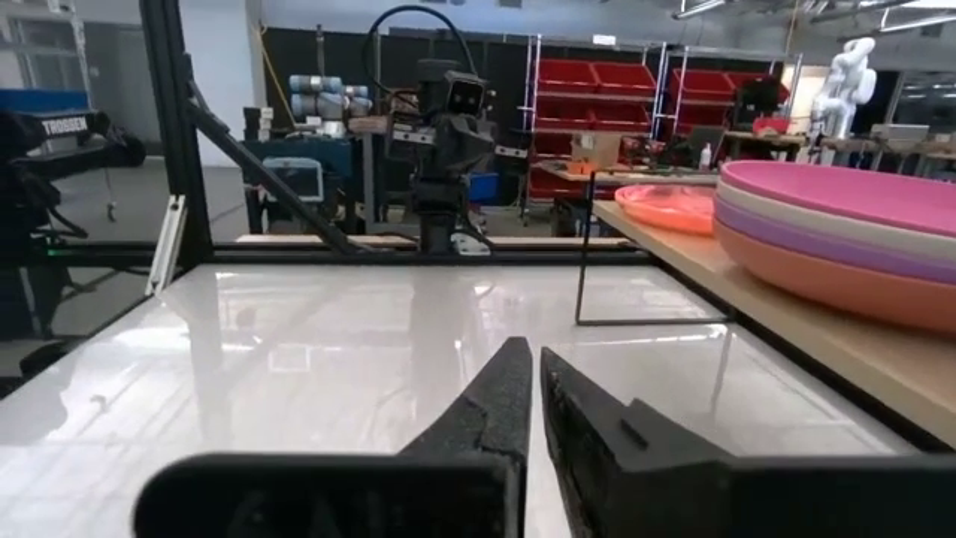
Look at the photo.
The left/right gap between the gripper fingers and the orange divided plate seen at column 665, row 206 measures 0.148 m to the right.
The forward offset of the orange divided plate seen at column 665, row 206 from the gripper's fingertips along the tool axis is 0.311 m.
